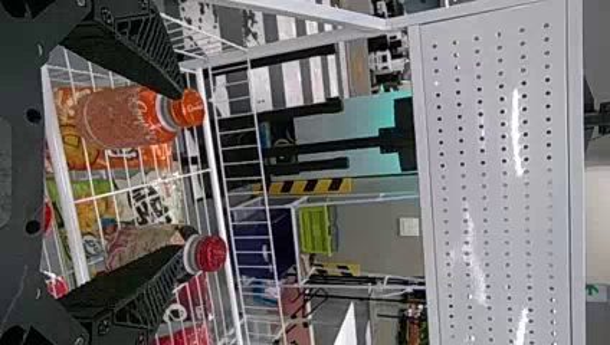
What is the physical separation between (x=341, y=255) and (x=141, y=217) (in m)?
1.909

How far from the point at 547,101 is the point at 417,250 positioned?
185.9cm

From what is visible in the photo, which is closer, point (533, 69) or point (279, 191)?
point (533, 69)

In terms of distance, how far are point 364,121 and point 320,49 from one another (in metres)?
0.690

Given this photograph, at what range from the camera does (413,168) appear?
55.94 inches

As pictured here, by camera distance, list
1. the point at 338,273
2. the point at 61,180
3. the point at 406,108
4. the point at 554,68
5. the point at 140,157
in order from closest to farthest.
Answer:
the point at 61,180 → the point at 554,68 → the point at 140,157 → the point at 406,108 → the point at 338,273

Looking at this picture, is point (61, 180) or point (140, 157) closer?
point (61, 180)

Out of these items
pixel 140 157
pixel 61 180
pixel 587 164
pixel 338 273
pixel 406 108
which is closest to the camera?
pixel 61 180

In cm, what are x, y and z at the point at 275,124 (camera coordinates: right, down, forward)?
(-22.7, -35.9, 238.8)

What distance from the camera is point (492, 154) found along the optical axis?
0.408 metres

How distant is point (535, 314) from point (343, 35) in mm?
473

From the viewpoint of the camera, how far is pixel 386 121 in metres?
2.082

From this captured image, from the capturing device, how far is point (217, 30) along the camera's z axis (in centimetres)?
193.7

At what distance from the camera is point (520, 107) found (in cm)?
39.1

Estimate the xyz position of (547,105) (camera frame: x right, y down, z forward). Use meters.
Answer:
(0.304, -0.082, 0.386)

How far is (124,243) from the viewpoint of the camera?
1.083 feet

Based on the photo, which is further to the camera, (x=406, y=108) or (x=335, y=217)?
(x=335, y=217)

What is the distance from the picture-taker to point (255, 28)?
261.4cm

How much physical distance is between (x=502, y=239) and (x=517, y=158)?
0.364ft

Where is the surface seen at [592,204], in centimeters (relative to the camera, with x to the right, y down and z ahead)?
(159.9, 18.8, 172.0)

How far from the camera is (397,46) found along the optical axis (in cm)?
662.1

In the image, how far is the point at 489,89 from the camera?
39.8 centimetres

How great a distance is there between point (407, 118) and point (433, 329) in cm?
101.8
